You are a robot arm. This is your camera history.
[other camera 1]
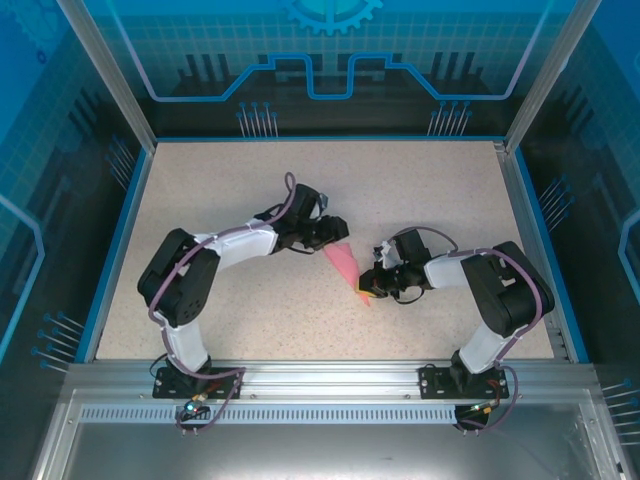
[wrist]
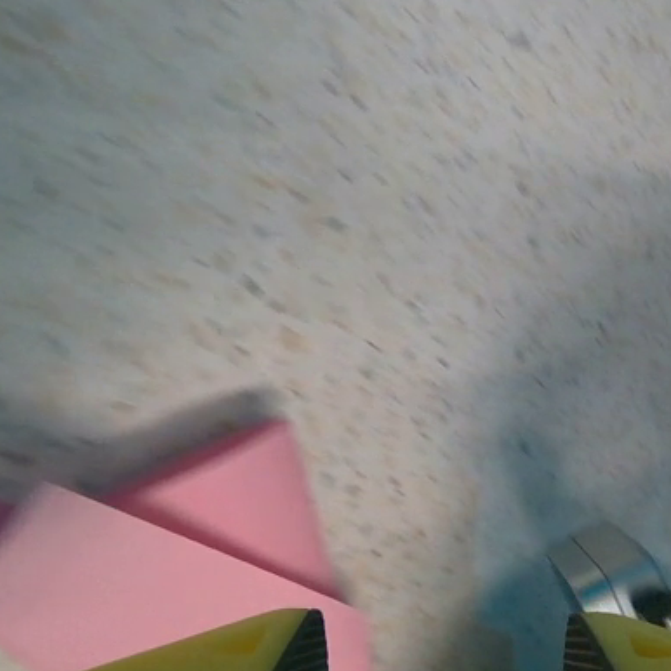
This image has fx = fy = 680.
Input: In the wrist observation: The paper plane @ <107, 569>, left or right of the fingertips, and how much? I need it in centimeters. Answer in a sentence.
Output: It comes to 7.0 cm to the left.
